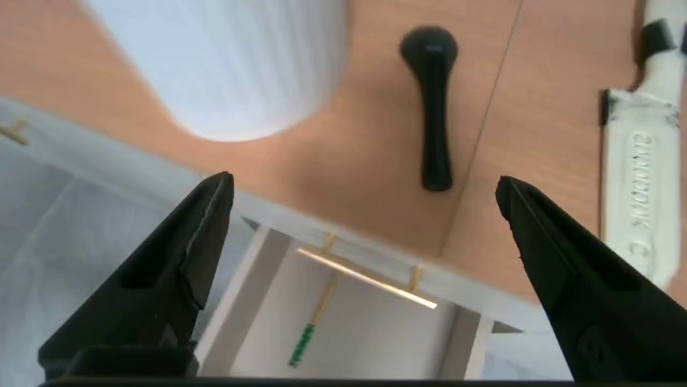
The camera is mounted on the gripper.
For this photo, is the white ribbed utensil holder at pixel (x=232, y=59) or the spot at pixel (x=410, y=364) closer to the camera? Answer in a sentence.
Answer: Between the white ribbed utensil holder at pixel (x=232, y=59) and the spot at pixel (x=410, y=364), the one that comes first in depth is the white ribbed utensil holder at pixel (x=232, y=59).
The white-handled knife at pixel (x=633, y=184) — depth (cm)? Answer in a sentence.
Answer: Measured from the camera, the white-handled knife at pixel (x=633, y=184) is 24.2 centimetres away.
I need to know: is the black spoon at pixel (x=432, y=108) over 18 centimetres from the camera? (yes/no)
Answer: yes
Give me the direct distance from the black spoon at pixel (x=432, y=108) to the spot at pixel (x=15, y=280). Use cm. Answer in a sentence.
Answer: The distance from the black spoon at pixel (x=432, y=108) to the spot at pixel (x=15, y=280) is 129.3 centimetres.
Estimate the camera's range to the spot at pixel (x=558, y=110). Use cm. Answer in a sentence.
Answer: In camera coordinates, the spot at pixel (x=558, y=110) has a depth of 27.6 centimetres.
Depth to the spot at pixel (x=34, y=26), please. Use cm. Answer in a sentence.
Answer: The distance between the lens and the spot at pixel (x=34, y=26) is 31.3 centimetres.
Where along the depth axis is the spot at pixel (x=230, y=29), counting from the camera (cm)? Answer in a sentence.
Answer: From the viewpoint of this photo, the spot at pixel (x=230, y=29) is 16.8 centimetres away.
